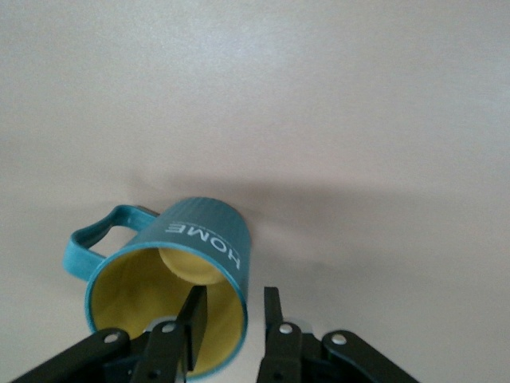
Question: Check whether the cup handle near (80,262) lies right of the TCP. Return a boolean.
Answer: False

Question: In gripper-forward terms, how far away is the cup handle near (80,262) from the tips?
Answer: 0.005 metres

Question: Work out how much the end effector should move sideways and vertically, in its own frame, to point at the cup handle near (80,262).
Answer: Left by 0.085 metres, then up by 0.021 metres

